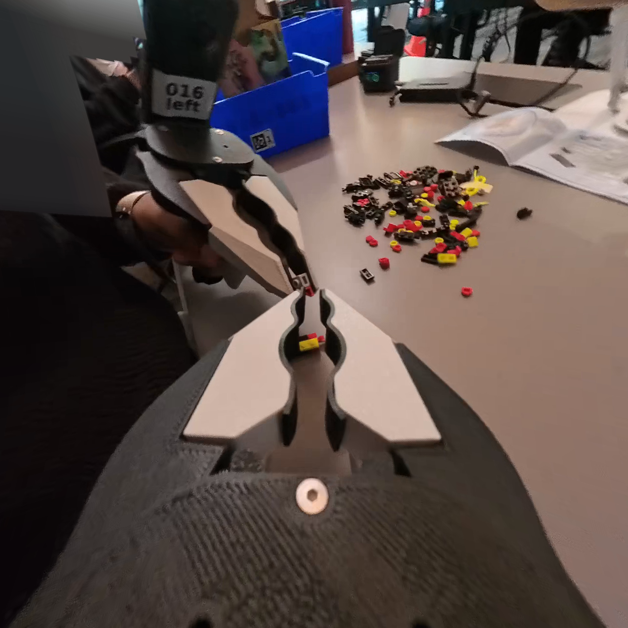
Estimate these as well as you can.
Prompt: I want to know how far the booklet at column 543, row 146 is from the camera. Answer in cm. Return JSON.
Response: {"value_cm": 33.8}

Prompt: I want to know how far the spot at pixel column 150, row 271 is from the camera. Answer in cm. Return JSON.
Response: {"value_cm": 33.6}

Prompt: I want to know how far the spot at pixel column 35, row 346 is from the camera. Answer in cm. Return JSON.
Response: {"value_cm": 17.4}

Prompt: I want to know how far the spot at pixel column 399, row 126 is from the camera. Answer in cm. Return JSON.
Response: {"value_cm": 47.8}

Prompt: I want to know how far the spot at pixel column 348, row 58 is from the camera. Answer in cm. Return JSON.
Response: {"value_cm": 76.1}

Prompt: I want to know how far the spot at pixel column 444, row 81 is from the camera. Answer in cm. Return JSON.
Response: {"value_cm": 50.4}

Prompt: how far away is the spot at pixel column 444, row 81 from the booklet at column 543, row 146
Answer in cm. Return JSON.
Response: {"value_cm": 28.7}

